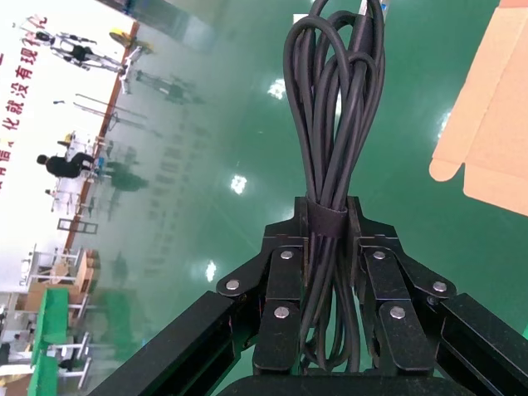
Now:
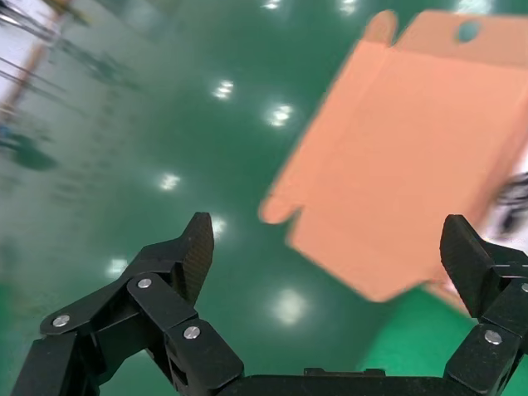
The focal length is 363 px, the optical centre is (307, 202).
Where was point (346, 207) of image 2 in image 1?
[512, 154]
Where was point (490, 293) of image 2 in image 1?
on the gripper
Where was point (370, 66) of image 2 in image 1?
[510, 31]
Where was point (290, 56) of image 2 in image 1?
[413, 38]
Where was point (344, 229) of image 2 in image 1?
[513, 173]
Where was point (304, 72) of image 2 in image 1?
[432, 50]
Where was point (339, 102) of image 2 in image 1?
[485, 68]
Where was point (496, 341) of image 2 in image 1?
on the gripper
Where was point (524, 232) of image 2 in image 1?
out of view
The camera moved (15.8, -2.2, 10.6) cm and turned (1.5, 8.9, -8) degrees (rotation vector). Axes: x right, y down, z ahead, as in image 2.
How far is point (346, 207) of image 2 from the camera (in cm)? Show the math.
Same point in image 1: (512, 154)
Lens distortion: small
Corrected for the turn = (512, 154) rotated by (-1.5, -8.9, 8) degrees = (447, 190)
Parallax in x = 447 - 346 = 101 px
Pixels from centre = 447 - 307 = 140 px
Depth = (focal length * move right - pixels from centre * move ahead) / parallax = (363 * 15.8 - 140 * 10.6) / 101 = (5735.4 - 1484) / 101 = 4251.4 / 101 = 42.1 cm
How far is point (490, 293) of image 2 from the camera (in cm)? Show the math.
Same point in image 1: it moves with the camera, so can't triangulate
Estimated depth ~ 11.8 cm
